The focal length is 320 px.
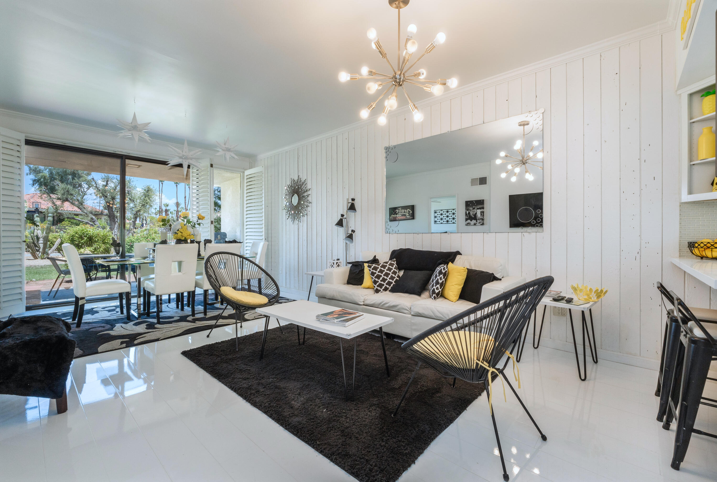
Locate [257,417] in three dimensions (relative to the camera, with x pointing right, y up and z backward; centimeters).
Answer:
(-58, -100, -181)

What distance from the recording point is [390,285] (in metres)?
3.46

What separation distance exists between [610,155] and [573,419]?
6.85 ft

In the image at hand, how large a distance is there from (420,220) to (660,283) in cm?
218

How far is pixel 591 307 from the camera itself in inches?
100

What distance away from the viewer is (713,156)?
6.88 feet

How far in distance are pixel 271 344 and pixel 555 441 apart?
2.27 metres

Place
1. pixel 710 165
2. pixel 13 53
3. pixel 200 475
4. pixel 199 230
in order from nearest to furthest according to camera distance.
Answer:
1. pixel 200 475
2. pixel 710 165
3. pixel 13 53
4. pixel 199 230

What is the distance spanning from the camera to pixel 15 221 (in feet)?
13.1

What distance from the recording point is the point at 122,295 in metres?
4.25

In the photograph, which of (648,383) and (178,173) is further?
(178,173)

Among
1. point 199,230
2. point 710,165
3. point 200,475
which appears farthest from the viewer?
point 199,230

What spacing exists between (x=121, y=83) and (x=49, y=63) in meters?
0.55

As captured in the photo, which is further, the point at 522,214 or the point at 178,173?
the point at 178,173

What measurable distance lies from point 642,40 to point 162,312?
5.76 m

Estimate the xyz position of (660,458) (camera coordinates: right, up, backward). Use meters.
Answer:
(1.38, -1.00, -1.46)

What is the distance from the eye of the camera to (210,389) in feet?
6.99

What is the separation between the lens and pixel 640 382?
2230mm

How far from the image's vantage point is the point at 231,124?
15.3 ft

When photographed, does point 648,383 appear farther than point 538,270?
No

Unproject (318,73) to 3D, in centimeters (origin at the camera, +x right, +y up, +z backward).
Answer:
(-40, 167, -318)

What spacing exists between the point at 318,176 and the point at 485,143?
2.63 meters

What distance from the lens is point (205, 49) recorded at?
2.75m
